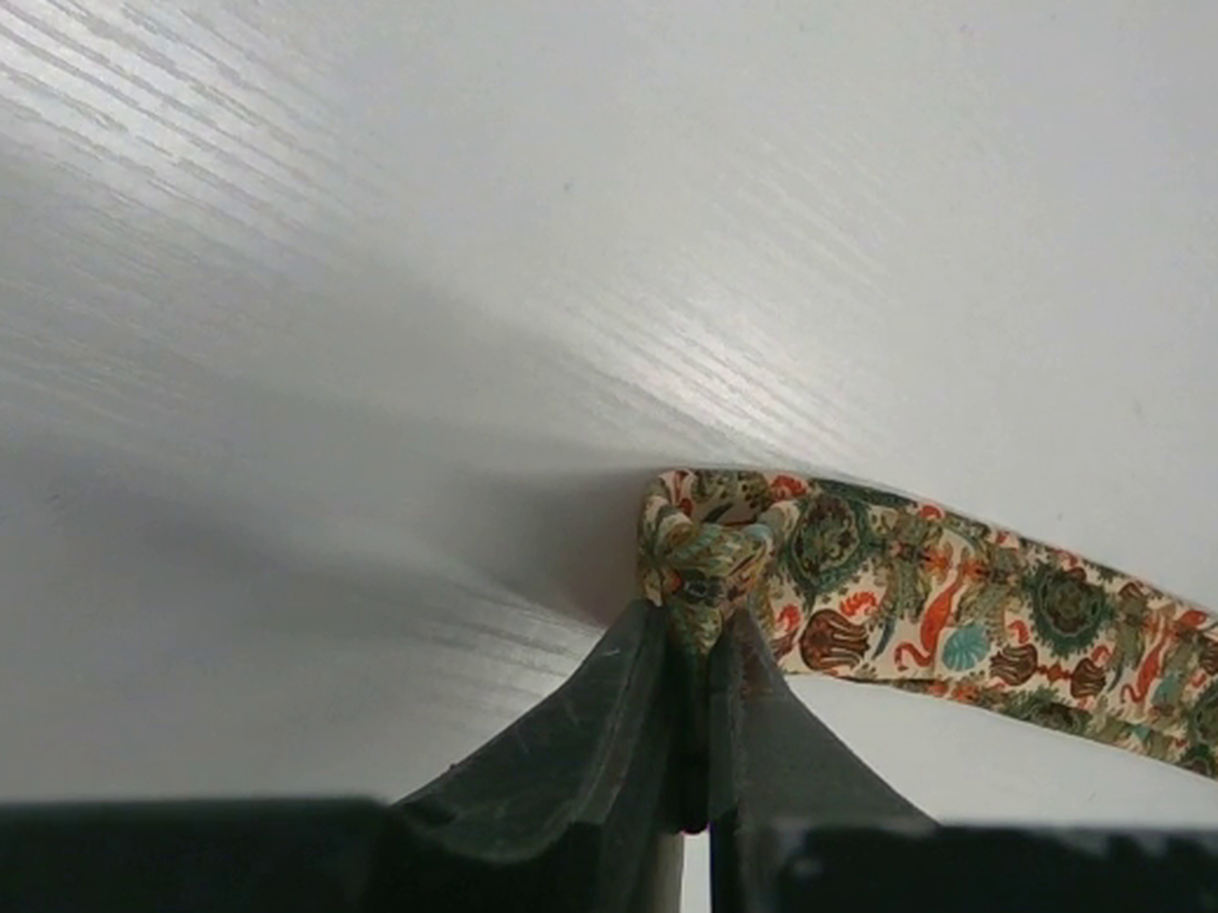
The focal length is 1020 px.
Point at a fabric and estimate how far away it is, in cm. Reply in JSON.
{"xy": [902, 598], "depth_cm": 22.9}
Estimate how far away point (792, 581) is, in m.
0.204
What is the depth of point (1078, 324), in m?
0.254
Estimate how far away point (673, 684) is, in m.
0.114
